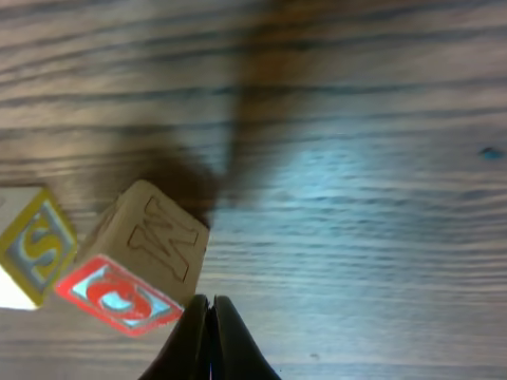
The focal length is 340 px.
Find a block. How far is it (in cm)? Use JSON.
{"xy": [129, 284], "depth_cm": 8.8}
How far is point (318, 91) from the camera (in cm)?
7.7
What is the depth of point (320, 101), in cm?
7.8
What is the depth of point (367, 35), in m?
0.068
